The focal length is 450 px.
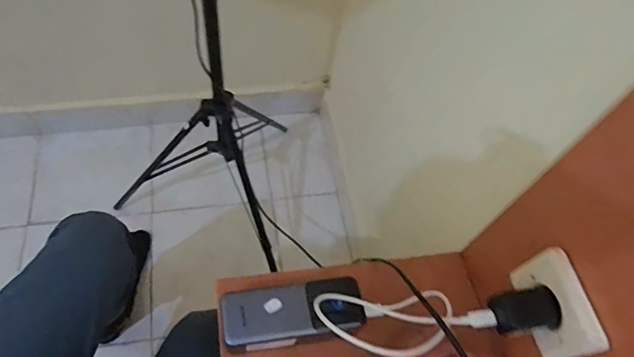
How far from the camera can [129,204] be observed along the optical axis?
1.063 metres

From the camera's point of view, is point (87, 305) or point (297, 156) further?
point (297, 156)

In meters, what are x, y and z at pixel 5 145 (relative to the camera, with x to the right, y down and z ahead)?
(-0.852, -0.089, 1.153)

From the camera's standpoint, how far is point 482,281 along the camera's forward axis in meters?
0.514

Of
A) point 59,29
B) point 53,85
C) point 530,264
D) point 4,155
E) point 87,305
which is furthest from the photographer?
point 4,155

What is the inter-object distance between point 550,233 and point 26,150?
1199 mm

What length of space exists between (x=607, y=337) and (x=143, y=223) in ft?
3.052

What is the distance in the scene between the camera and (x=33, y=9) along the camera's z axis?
0.683m

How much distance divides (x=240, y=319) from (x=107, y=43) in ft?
2.323

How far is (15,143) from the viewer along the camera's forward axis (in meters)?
1.152

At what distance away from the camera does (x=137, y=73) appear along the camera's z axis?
1.022 metres

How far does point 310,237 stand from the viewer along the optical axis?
1.086 metres

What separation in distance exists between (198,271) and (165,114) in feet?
1.549

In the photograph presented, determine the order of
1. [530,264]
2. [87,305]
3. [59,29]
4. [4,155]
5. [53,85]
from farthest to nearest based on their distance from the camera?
[4,155] → [53,85] → [59,29] → [87,305] → [530,264]

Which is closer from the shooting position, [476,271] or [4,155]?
[476,271]

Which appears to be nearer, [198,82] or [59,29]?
[59,29]

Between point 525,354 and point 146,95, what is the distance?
988 mm

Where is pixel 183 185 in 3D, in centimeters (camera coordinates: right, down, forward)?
(-35.4, 1.8, 117.1)

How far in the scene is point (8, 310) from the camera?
459 mm

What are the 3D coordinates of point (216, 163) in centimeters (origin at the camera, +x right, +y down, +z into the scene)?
(-28.1, -4.1, 122.7)

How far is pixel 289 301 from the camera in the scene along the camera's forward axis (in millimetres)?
466

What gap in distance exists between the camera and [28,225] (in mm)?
1037

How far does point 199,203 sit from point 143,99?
1.001 feet
